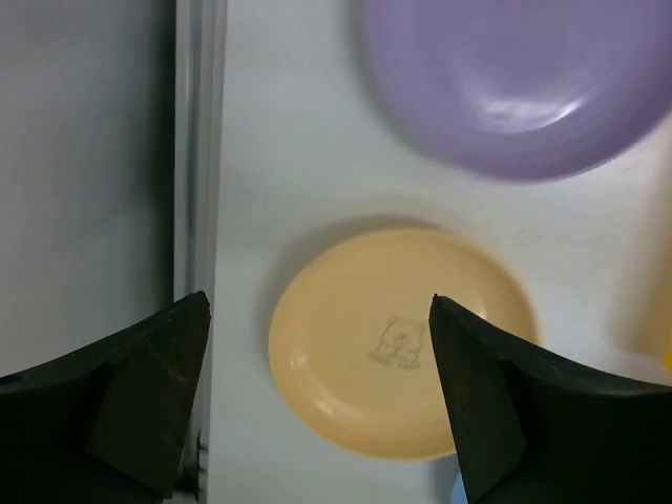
In the picture, do the jaws of the gripper sit to the left or to the right of the tan plate at pixel (353, 366)? -> Left
Toward the lilac plate at pixel (521, 89): must the tan plate at pixel (353, 366) shift left or right in the frame? -> Right
The direction from the tan plate at pixel (353, 366) to the lilac plate at pixel (521, 89) in the image: down or up? -> Up
Assess: does a 380 mm forward motion of the gripper leave the fingertips short of the lilac plate at pixel (521, 89)? -> No
